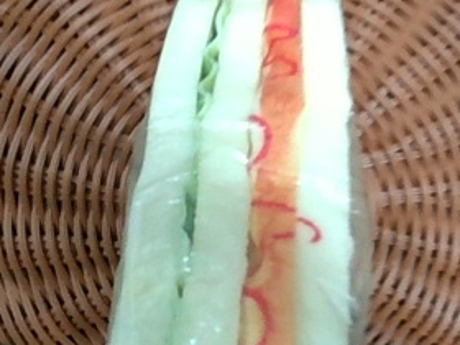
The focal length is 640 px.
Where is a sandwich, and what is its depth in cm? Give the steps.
Position in the image: (235, 276)
Edge pixels: (126, 247), (368, 270)
Size in pixels = sqrt((368 - 126)^2 + (270 - 247)^2) = 243 px
Real size ≈ 5.4 cm
Distance from the camera = focal length * real size / size in pixels = 640 * 5.4 / 243 = 14.2 cm
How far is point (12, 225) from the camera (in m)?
0.220
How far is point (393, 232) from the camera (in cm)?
22.1
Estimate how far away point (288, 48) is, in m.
0.162
